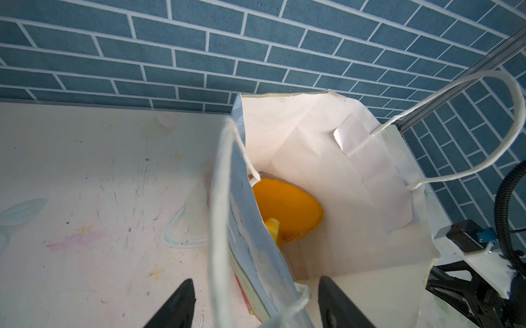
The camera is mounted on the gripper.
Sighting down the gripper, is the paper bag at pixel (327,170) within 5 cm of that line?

No

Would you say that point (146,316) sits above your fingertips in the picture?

No.

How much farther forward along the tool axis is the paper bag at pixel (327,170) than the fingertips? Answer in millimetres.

That'd be 161 mm.

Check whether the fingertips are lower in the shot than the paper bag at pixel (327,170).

Yes.

